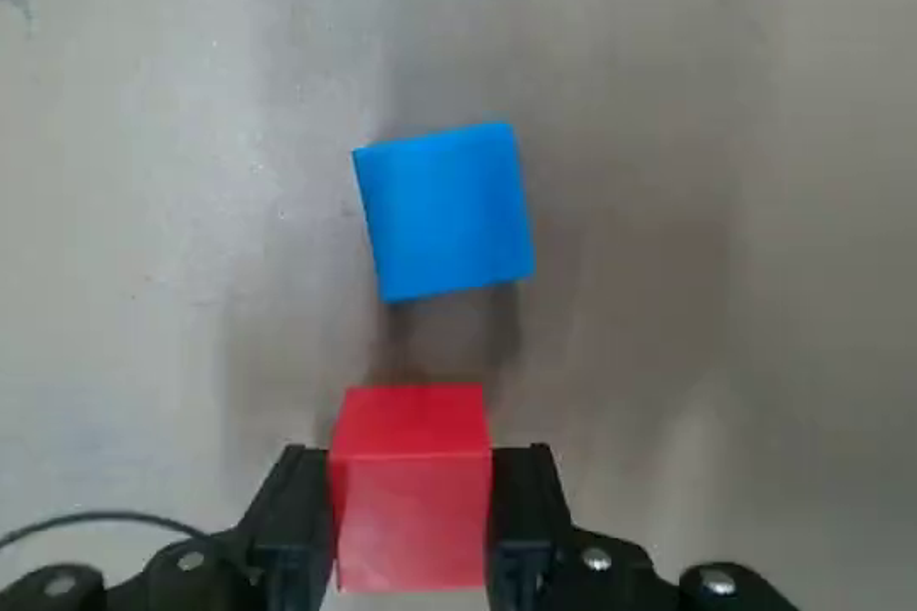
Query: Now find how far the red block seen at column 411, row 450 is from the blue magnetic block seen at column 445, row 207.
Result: roughly 2.0 in
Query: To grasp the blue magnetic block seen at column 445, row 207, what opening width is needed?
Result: roughly 1.3 in
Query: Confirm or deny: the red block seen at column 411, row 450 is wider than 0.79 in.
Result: yep
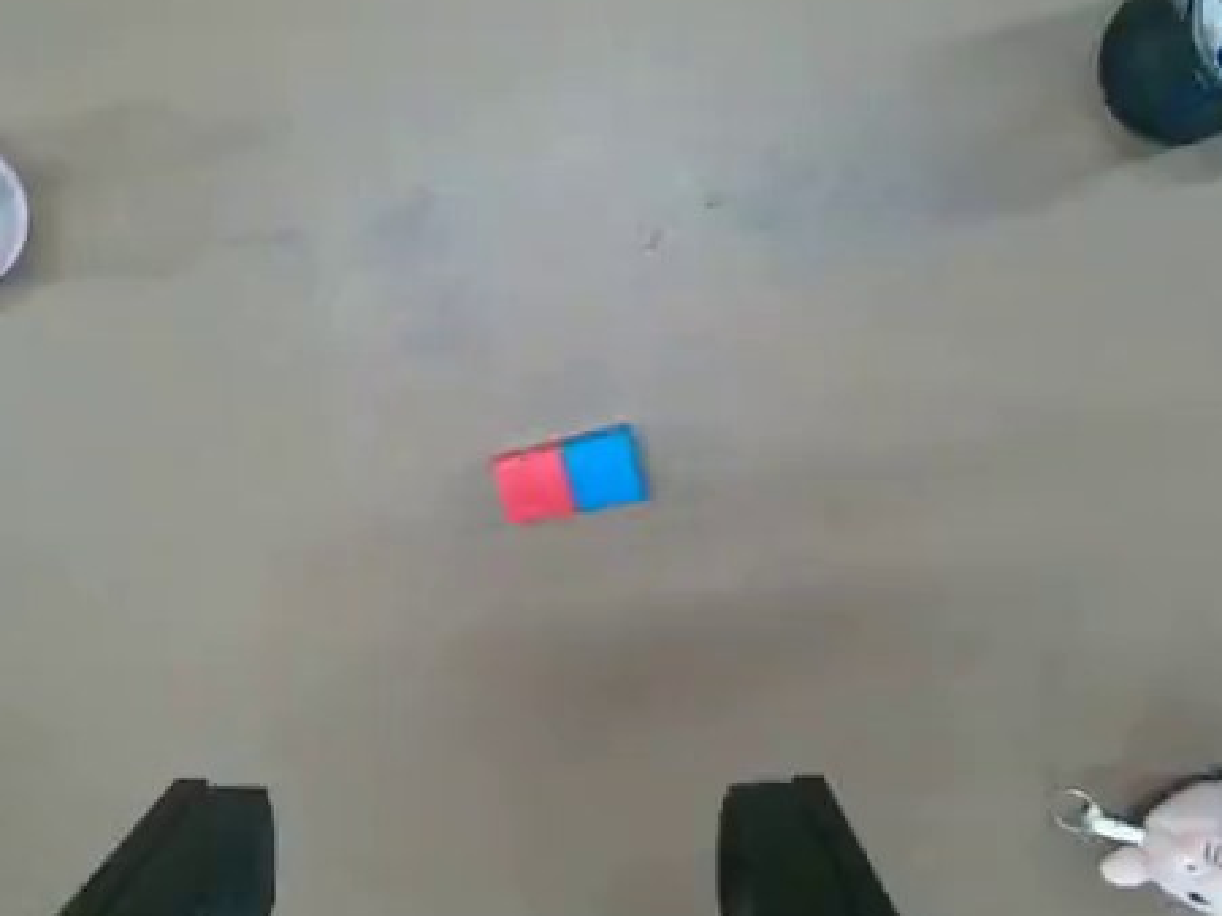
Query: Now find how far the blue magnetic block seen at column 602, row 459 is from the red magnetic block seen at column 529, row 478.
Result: roughly 1.5 in
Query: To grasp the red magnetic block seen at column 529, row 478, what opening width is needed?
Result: roughly 1.3 in
